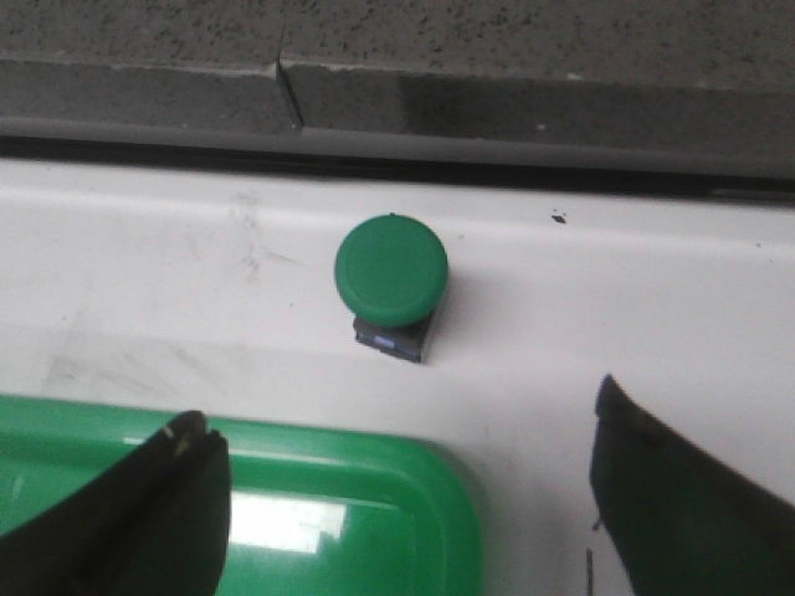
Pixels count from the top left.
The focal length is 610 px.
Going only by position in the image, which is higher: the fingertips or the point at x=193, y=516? The fingertips.
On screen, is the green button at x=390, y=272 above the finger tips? Yes.
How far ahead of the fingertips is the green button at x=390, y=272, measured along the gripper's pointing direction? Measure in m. 0.094 meters.
